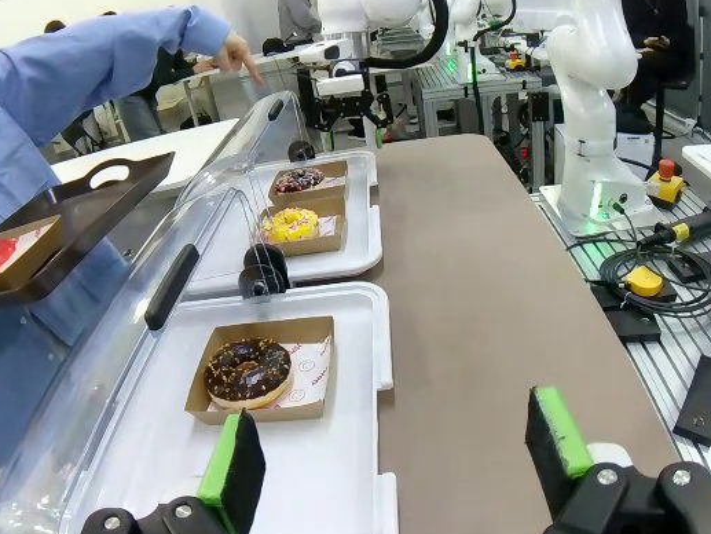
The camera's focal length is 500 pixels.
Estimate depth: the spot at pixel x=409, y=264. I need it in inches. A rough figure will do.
I'd say 27 in.
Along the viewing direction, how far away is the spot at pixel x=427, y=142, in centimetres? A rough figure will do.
About 108 cm.
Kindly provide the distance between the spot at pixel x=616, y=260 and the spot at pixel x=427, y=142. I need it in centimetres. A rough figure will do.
About 49 cm.
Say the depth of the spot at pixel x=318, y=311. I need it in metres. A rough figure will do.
It's about 0.59 m away.
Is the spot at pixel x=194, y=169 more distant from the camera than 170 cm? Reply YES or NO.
NO
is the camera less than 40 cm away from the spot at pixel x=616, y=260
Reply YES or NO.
NO
